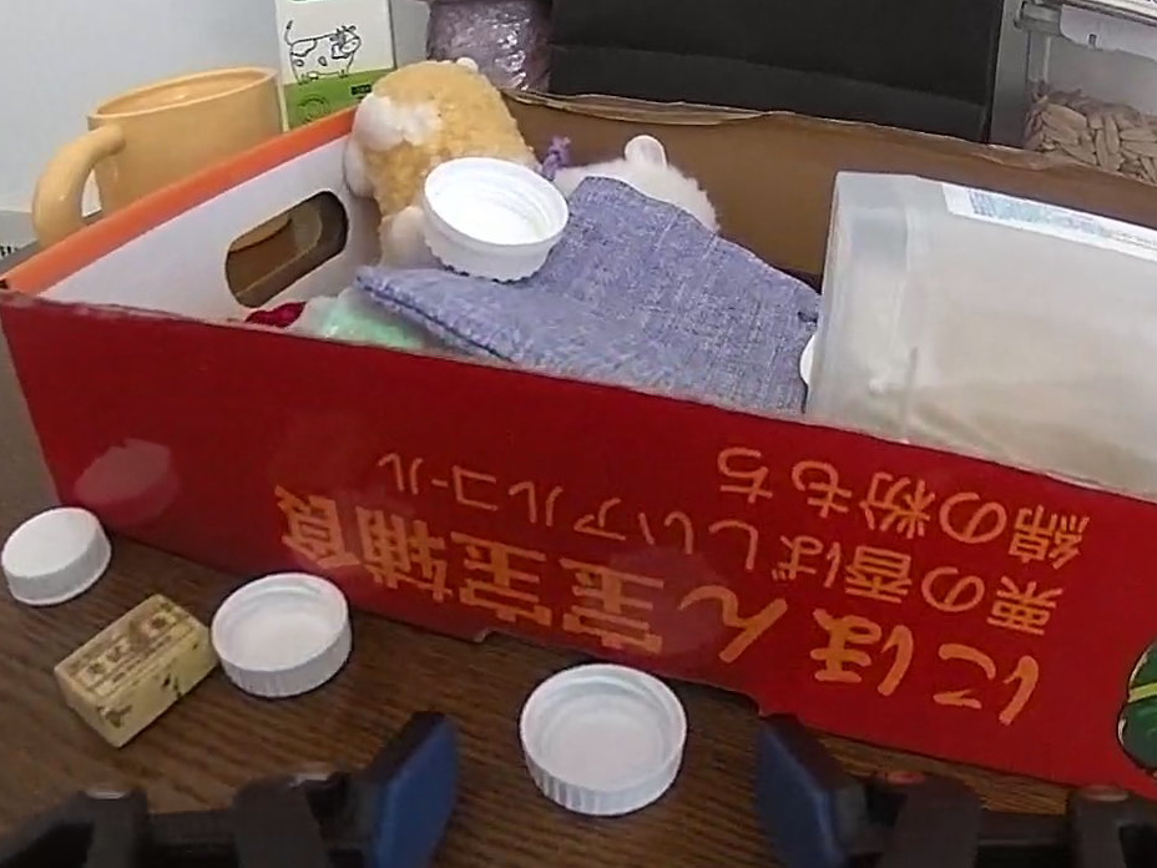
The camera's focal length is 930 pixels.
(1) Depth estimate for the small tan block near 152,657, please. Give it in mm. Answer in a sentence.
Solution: The z-distance from the camera to the small tan block near 152,657 is 174 mm.
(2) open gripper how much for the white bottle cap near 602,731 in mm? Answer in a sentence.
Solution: Edge to edge, the white bottle cap near 602,731 spans 30 mm.
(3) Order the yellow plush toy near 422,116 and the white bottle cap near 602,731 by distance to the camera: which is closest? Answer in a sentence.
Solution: Of the yellow plush toy near 422,116 and the white bottle cap near 602,731, the lower depth value goes to the white bottle cap.
